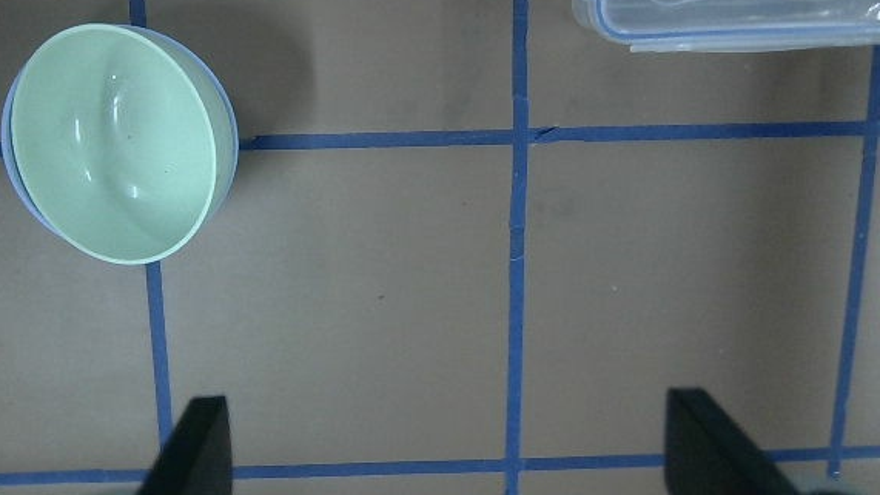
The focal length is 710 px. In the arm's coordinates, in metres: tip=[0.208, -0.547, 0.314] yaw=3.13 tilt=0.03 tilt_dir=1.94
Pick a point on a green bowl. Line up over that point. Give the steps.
Green bowl: pixel (120, 119)
Going straight down, the gripper lands at: (405, 181)
Gap right in the image ~ -0.182 m
Gap up in the image ~ 0.044 m
Image right, in the arm's axes = (cos(yaw), sin(yaw)) = (cos(3.13), sin(3.13)) = (-1.000, 0.012)
Image up, in the arm's axes = (-sin(yaw), cos(yaw)) = (-0.012, -1.000)
Move = gap right * image right + gap up * image up = -0.182 * (-1.000, 0.012) + 0.044 * (-0.012, -1.000) = (0.181, -0.046) m
Goal = tip + move = (0.208, -0.547) + (0.181, -0.046) = (0.389, -0.593) m
Distance to move = sqrt(0.181**2 + (-0.046)**2) = 0.187 m
Lined up before moving (within 0.02 m)? 0.187 >= 0.02, so no
